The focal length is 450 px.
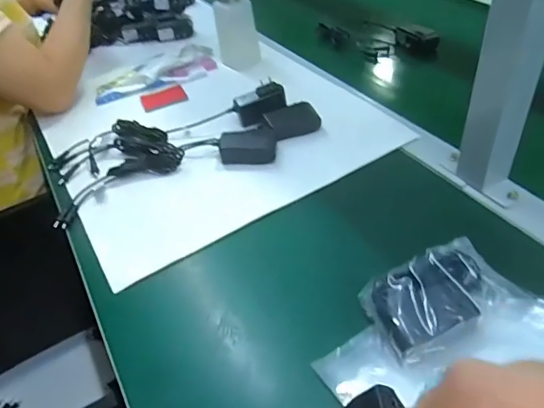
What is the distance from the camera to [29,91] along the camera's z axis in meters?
0.681

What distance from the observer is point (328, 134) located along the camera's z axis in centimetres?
60.9

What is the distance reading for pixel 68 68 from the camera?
0.721 meters

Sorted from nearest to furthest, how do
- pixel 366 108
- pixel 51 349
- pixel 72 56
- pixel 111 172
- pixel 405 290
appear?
pixel 405 290 → pixel 111 172 → pixel 366 108 → pixel 72 56 → pixel 51 349

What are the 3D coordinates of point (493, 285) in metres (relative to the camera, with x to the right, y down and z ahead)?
(0.193, 0.071, 0.394)

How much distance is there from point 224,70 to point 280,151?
0.275m

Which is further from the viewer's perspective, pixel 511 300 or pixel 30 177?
pixel 30 177

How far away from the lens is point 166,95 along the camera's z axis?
2.442 feet

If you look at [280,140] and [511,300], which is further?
[280,140]

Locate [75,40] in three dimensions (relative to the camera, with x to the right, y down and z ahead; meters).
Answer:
(-0.319, -0.266, 0.735)

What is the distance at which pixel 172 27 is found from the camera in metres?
0.915

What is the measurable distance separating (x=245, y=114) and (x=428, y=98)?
14.17 inches

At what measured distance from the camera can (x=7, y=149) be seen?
2.405 ft

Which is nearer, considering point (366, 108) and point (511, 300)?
point (511, 300)

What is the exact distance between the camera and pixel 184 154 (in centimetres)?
59.2

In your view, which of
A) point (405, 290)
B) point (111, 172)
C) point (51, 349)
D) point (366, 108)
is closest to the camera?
point (405, 290)

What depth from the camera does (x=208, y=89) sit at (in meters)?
0.751

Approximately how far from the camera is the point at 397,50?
80.1 cm

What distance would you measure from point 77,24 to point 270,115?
38.0cm

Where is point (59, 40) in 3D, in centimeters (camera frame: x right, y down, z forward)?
(-33.8, -26.0, 71.8)

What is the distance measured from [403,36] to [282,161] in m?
0.387

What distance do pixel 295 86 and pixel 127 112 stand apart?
273 millimetres

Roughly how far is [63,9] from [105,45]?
0.192 metres
